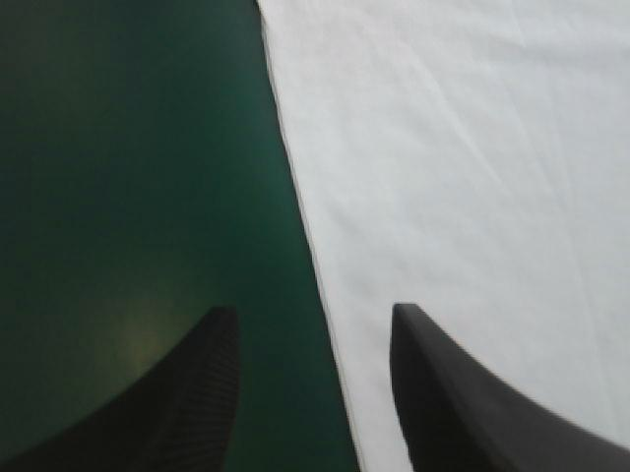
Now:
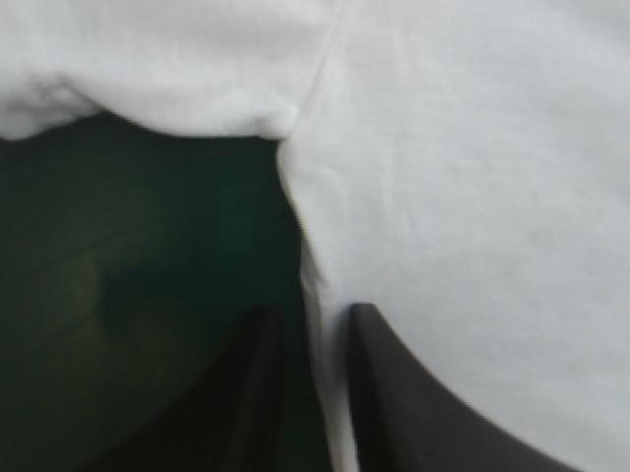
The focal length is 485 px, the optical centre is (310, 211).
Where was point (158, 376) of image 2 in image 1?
[198, 95]
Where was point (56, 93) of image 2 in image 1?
out of view
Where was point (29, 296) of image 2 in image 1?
[142, 57]
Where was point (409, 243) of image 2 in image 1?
[312, 21]
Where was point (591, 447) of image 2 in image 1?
[417, 130]
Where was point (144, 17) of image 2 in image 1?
out of view
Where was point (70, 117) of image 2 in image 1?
out of view
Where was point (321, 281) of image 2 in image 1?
[271, 37]
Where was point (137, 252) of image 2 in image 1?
[190, 36]
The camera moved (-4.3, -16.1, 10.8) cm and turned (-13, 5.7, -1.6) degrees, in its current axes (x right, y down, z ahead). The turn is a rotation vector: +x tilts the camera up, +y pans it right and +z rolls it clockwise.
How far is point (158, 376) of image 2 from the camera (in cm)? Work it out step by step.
In image 1: (198, 95)
Lens distortion: small
Corrected for the turn = (198, 95) rotated by (13, -5.7, 1.6) degrees = (138, -40)
Shift in y = -40 - 376 = -416 px
Pixels from centre = -40 - 211 = -251 px
Depth = (focal length × move down - pixels from centre × move ahead) / shift = (485 × (-16.1) - (-251) × 10.8) / (-416) = (-7808.5 - (-2710.8)) / (-416) = -5097.7 / (-416) = 12.3 cm
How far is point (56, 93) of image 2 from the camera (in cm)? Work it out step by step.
In image 1: out of view, so can't triangulate
Depth ≈ 10.1 cm
